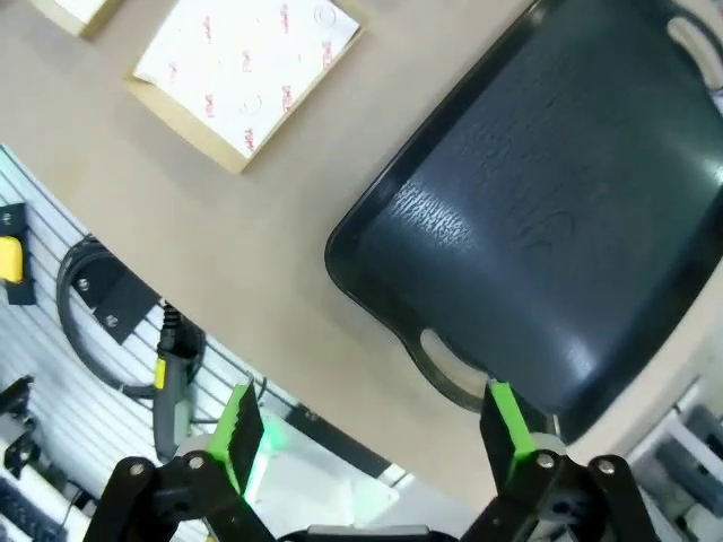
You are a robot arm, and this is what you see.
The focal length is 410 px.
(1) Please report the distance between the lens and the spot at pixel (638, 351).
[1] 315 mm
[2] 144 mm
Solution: 1
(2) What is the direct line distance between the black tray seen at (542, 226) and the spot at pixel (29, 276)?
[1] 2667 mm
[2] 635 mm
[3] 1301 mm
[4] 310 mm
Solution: 2
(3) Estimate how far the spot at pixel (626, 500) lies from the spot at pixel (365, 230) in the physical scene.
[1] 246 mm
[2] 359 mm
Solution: 1
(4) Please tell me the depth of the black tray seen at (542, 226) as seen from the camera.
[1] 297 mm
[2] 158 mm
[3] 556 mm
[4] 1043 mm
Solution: 1
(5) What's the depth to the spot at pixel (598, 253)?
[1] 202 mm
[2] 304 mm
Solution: 2
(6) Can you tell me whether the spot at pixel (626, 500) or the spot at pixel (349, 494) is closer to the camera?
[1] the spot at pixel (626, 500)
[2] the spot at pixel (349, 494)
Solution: 1
